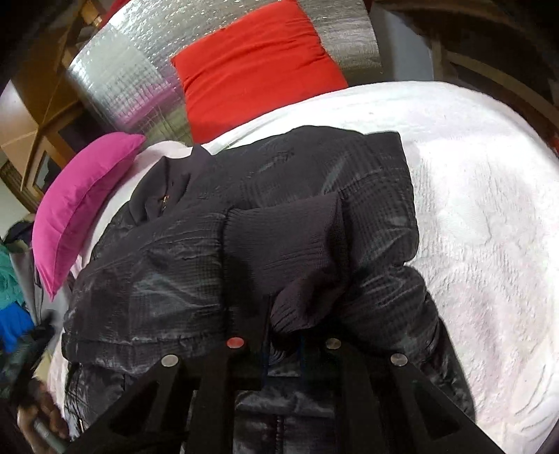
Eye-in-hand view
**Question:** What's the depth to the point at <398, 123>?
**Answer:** Around 7.4 inches.

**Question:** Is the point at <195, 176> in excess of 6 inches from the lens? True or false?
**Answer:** True.

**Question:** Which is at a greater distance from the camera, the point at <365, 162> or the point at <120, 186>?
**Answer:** The point at <120, 186>.

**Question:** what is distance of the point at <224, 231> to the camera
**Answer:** Around 5.6 inches.

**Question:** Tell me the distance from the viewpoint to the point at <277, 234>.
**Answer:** Around 5.1 inches.

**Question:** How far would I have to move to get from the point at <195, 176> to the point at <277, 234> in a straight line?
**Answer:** Around 7.4 inches.

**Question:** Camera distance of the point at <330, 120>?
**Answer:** Around 9.3 inches.

